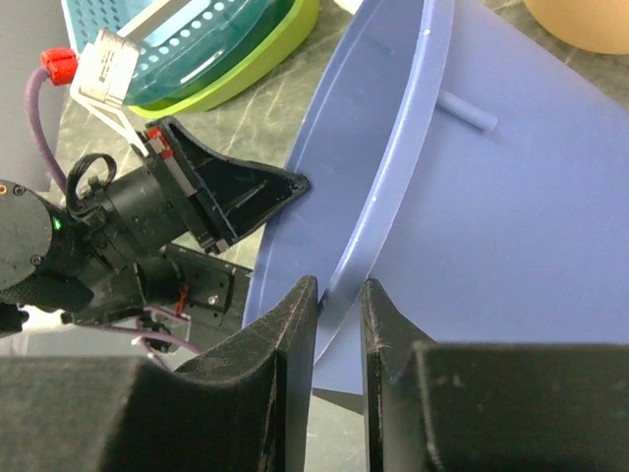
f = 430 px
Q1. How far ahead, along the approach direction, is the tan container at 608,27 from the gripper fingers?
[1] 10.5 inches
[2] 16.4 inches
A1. [1] 10.5 inches

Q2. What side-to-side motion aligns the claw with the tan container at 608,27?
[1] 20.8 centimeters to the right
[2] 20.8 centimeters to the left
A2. [1] 20.8 centimeters to the right

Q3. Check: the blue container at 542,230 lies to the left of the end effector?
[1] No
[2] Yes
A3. [1] No

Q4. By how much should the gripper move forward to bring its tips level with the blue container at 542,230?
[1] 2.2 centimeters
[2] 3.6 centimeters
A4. [1] 2.2 centimeters

